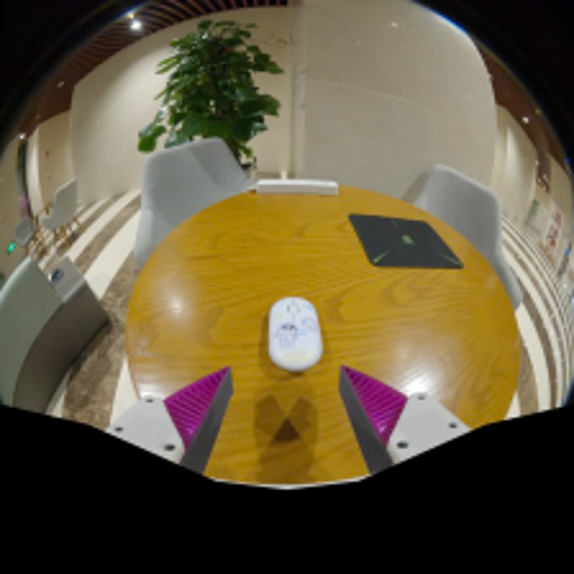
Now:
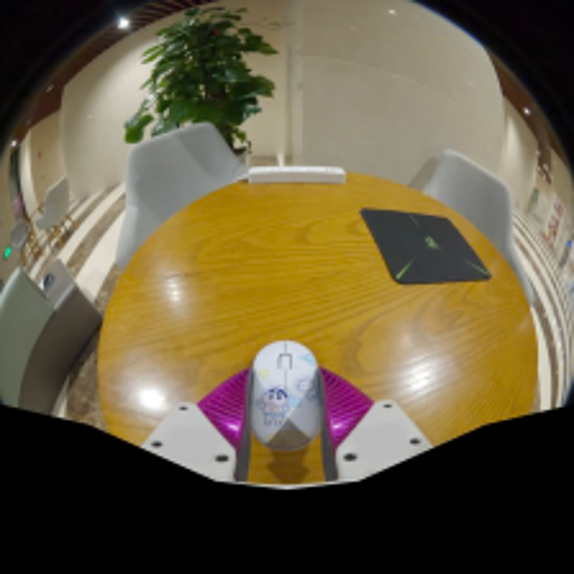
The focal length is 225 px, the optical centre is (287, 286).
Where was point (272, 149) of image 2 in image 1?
[276, 166]
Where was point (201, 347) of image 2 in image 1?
[219, 303]
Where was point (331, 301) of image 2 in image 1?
[320, 275]
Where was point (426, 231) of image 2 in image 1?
[404, 231]
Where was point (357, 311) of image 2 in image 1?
[340, 282]
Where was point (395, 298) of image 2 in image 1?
[372, 275]
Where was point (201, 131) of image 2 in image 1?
[211, 146]
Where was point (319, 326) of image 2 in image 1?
[310, 290]
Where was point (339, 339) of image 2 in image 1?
[325, 299]
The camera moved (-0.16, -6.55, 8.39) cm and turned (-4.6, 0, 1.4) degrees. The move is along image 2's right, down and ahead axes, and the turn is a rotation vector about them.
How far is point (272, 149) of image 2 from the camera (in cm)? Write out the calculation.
In image 1: (276, 166)
Lens distortion: too large to triangulate
Estimated depth ~ 302.8 cm
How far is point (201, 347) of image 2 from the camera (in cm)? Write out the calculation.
In image 1: (219, 303)
Lens distortion: too large to triangulate
Estimated depth ~ 22.8 cm
